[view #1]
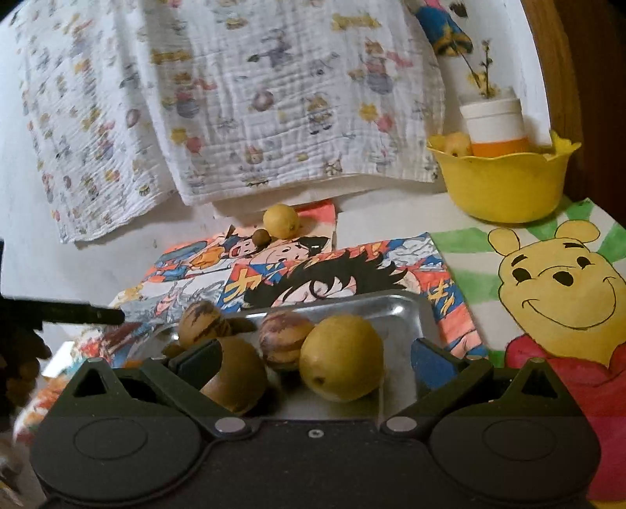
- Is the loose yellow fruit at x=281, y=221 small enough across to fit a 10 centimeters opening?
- yep
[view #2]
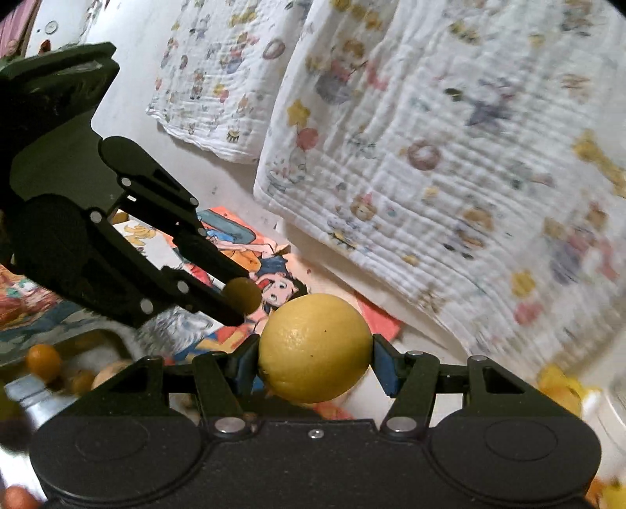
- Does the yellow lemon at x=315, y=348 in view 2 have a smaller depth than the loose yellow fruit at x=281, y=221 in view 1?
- yep
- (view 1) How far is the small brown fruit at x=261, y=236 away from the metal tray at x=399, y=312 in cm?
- 29 centimeters
